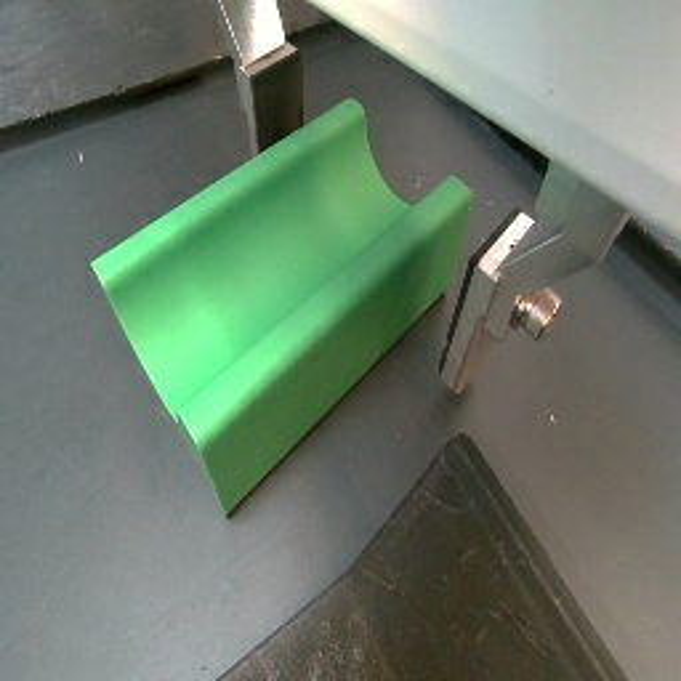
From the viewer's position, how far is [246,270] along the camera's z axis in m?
0.135

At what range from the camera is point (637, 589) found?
0.111 meters

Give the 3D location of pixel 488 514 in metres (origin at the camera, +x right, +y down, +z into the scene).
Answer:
(0.031, 0.026, 0.084)

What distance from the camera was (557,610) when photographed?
0.246 ft

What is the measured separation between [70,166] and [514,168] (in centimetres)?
20.8

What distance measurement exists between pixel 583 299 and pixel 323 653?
134 mm

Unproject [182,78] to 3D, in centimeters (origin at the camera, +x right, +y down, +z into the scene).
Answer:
(-8.0, -10.6, 22.1)

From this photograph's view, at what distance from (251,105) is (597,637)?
14.5cm

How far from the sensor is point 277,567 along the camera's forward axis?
11.3 cm

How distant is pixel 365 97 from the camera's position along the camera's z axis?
0.729 ft

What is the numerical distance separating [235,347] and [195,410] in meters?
0.032

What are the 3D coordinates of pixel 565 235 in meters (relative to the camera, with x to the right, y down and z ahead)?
(0.053, -0.018, 0.094)

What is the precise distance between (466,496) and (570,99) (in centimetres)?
5.8

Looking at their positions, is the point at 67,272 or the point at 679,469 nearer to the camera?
the point at 679,469

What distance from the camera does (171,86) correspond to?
0.730ft

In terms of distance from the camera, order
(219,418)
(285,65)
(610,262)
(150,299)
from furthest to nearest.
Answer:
(610,262)
(285,65)
(150,299)
(219,418)

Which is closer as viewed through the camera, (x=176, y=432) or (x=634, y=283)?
(x=176, y=432)

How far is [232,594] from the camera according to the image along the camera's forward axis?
0.109m

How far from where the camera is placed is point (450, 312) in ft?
0.507

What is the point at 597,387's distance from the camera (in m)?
0.140

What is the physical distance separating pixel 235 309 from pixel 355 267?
0.131ft

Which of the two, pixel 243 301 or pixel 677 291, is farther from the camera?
pixel 677 291

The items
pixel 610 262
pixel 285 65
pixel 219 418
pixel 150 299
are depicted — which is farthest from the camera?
pixel 610 262
